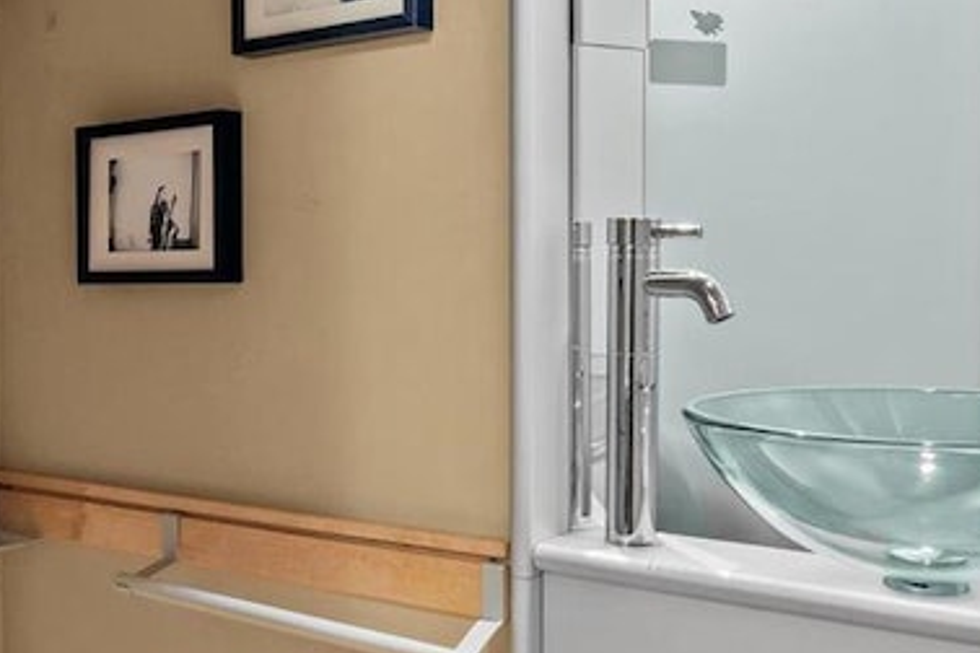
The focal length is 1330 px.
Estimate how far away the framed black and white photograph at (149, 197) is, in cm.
179.7
